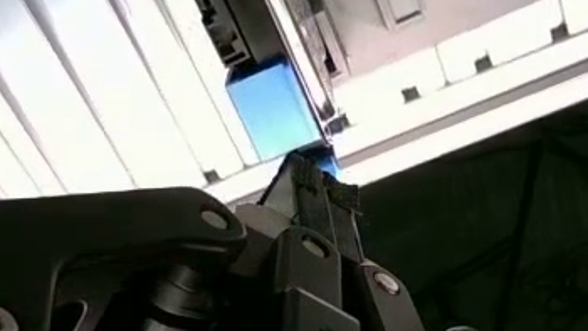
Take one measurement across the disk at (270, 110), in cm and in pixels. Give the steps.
True size ≈ 1.9 cm
Edges: (242, 123), (302, 96)
Apparent size = √((302 − 242)² + (123 − 96)²) = 66 px
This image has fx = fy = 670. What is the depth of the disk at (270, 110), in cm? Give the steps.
Depth = focal length × true size ÷ apparent size = 670 × 1.9 ÷ 66 = 19.3 cm
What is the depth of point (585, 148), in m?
1.220
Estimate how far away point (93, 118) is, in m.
0.367
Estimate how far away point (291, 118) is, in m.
0.199
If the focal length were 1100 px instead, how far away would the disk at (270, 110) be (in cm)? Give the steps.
Depth = focal length × true size ÷ apparent size = 1100 × 1.9 ÷ 66 = 31.7 cm
